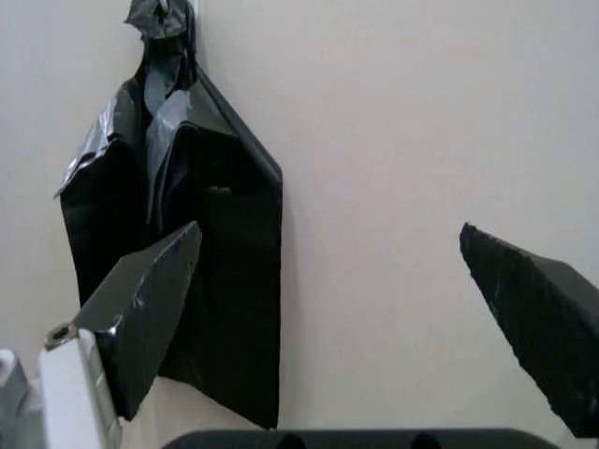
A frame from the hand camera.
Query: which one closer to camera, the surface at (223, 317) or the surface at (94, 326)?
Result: the surface at (94, 326)
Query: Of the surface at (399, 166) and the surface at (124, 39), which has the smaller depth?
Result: the surface at (399, 166)
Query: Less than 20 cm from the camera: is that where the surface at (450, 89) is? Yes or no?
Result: no
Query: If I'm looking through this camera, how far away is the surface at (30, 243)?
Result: 50.4 cm
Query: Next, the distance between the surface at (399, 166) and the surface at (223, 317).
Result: 25.6 cm
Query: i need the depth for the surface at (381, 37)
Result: 33.9 cm
